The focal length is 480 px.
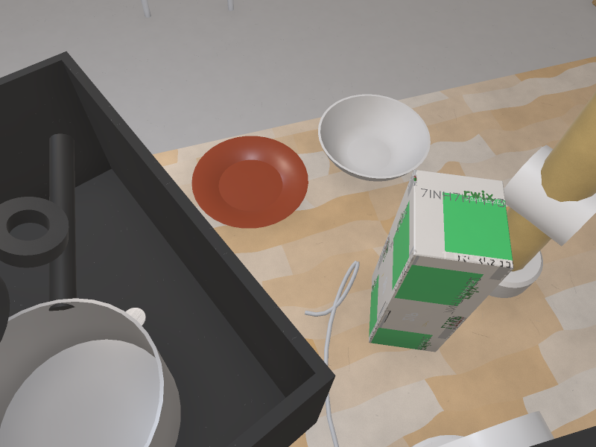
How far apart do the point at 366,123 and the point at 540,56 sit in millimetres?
1893

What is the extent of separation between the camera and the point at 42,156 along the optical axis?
1.714 feet

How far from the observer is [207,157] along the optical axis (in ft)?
1.981

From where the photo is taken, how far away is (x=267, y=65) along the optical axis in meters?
2.030

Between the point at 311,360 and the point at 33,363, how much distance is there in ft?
0.983

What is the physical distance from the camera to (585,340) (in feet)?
1.671

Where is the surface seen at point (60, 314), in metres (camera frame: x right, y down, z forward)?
(-0.210, 0.080, 0.421)

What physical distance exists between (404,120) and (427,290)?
0.321 meters

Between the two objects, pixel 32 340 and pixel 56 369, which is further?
pixel 56 369

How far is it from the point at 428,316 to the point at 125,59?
6.446 feet

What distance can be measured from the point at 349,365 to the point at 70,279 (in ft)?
0.911

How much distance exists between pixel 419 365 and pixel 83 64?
1986mm

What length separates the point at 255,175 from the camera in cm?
60.4

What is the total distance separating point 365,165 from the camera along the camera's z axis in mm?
620

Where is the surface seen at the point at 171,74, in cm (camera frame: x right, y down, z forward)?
(-52.4, -61.6, 197.7)

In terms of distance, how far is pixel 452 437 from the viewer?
0.421 meters

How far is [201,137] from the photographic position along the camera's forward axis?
70.91 inches

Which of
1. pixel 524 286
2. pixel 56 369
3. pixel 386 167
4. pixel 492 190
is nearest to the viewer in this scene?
pixel 492 190

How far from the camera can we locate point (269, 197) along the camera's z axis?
587 millimetres

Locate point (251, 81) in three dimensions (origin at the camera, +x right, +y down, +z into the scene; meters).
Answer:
(-0.193, -0.588, 1.975)

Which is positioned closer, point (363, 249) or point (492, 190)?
point (492, 190)

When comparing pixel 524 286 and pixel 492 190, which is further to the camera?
pixel 524 286

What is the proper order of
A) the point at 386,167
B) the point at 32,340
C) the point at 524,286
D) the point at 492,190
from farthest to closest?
the point at 386,167
the point at 524,286
the point at 32,340
the point at 492,190
